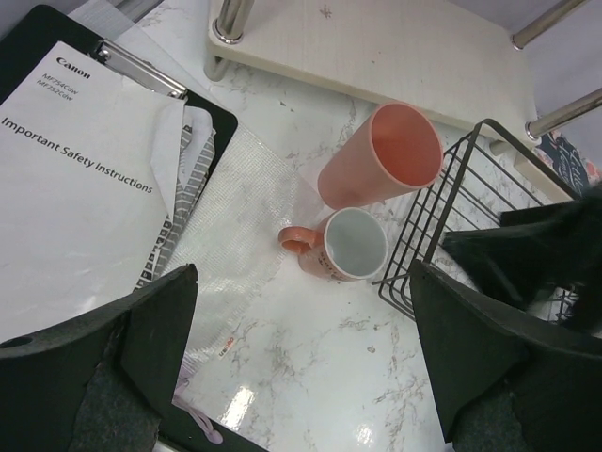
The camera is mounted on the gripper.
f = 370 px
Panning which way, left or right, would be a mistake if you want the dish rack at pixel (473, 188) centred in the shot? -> left
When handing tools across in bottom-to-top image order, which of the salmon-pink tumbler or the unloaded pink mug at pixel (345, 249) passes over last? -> the salmon-pink tumbler
